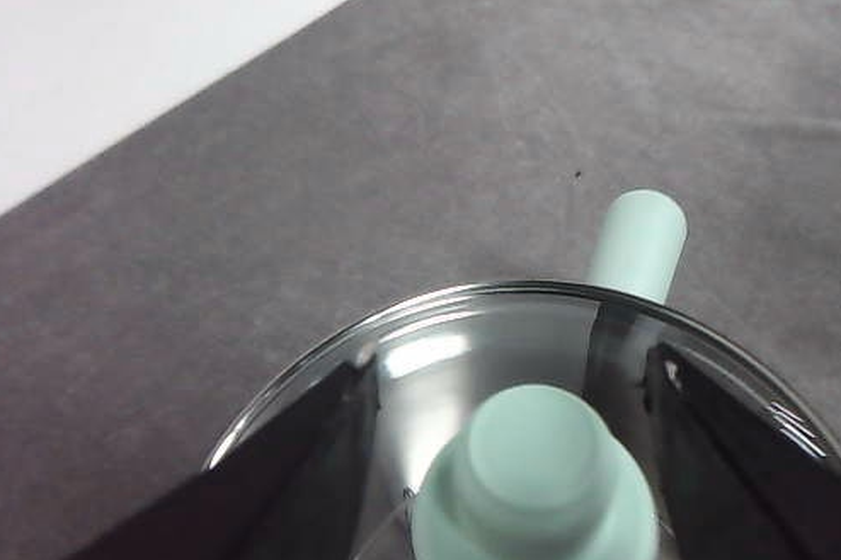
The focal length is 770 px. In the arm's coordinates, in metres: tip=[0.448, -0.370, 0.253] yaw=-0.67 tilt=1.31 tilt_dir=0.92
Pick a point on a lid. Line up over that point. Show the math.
Lid: at (533, 485)
Where the gripper would land: (530, 482)
Error right in the picture ≈ 0.000 m
Error up in the picture ≈ 0.000 m
Picture right, in the arm's axes = (cos(yaw), sin(yaw)) = (cos(-0.67), sin(-0.67)) = (0.784, -0.621)
Picture up, in the arm's axes = (-sin(yaw), cos(yaw)) = (0.621, 0.784)
Move = error right × picture right + error up × picture up = 0.000 × (0.784, -0.621) + 0.000 × (0.621, 0.784) = (0.000, 0.000) m
Target = tip + move = (0.448, -0.370) + (0.000, 0.000) = (0.448, -0.370) m
Length of the move = √(0.000² + 0.000²) = 0.000 m
Already lined up (within 0.02 m)? 0.000 < 0.02, so yes
